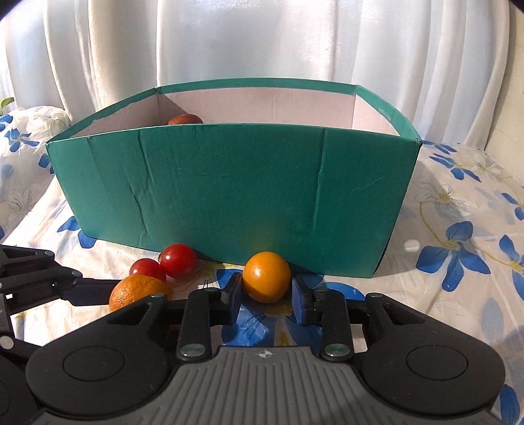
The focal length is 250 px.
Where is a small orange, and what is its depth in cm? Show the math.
Position in the image: (266, 275)
Edge pixels: (248, 294), (284, 259)
Apparent span = √((284 − 248)² + (294 − 259)²) = 50 px
Actual span ≈ 3.0 cm
Depth = focal length × actual span ÷ apparent span = 250 × 3.0 ÷ 50 = 15.0 cm
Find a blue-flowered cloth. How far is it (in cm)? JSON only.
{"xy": [454, 260], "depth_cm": 17.1}
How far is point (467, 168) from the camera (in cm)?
32.0
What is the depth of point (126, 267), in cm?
17.6
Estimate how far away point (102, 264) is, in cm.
17.7
